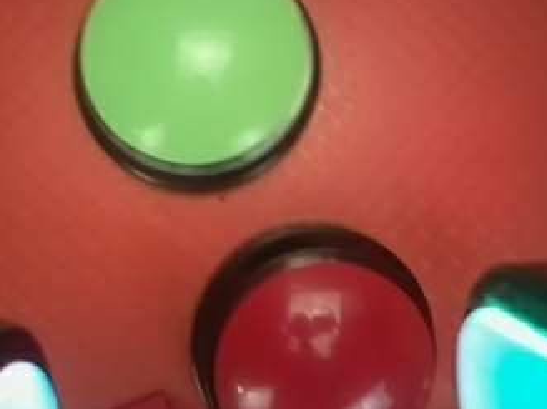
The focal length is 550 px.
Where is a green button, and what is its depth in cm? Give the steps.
Position in the image: (197, 40)
Edge pixels: (80, 64), (316, 64)
Apparent size = 316 - 80 = 236 px
Physical size: about 7.3 cm
Depth = focal length * physical size / apparent size = 550 * 7.3 / 236 = 17.0 cm
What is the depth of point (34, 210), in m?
0.196
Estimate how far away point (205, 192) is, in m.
0.197
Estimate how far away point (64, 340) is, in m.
0.196
